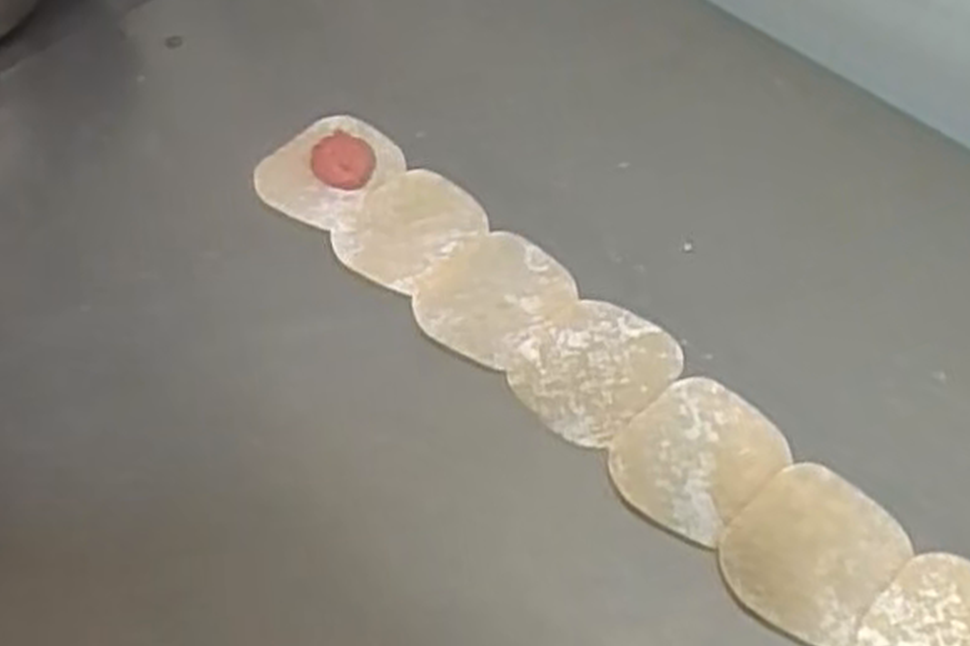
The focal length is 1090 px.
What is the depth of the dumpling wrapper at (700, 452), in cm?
53.4
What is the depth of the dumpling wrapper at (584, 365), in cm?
56.8
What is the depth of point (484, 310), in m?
0.595
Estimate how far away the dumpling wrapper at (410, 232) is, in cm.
62.6
